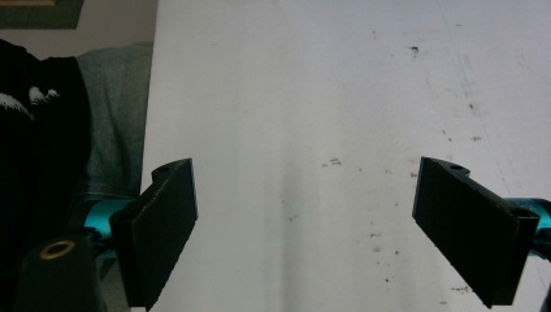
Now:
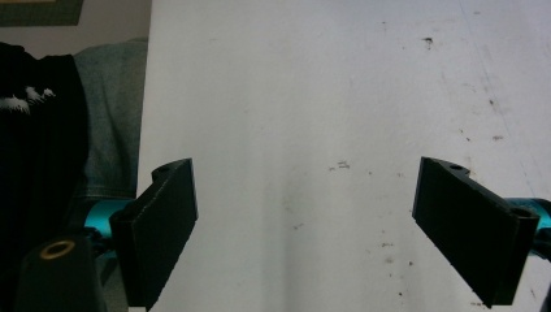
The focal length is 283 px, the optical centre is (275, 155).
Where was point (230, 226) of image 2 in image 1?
[229, 218]
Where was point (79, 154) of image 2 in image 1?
[82, 152]
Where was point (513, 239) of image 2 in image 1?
on the gripper
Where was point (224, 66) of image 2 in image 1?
[224, 70]
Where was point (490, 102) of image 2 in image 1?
[470, 106]
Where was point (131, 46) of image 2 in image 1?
[134, 50]
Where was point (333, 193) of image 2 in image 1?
[325, 187]
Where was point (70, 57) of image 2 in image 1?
[73, 59]
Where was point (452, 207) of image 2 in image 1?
on the gripper
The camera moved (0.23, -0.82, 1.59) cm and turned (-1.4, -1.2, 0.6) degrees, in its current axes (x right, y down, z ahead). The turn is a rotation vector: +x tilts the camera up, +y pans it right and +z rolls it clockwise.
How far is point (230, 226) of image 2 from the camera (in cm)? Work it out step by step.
In image 1: (229, 218)
Lens distortion: small
With the camera's turn undone = (229, 218) rotated by (1.4, 1.2, -0.6) degrees = (236, 211)
Disparity in y = 211 - 226 = -15 px
Pixels from centre = 211 - 155 = 56 px
Depth = (focal length * move down - pixels from centre * move ahead) / disparity = (283 * (-0.82) - 56 * 1.59) / (-15) = (-232.06 - 89.04) / (-15) = -321.1 / (-15) = 21.4 cm
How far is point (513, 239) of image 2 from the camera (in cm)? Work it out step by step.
In image 1: it moves with the camera, so can't triangulate
Estimated depth: about 6.5 cm
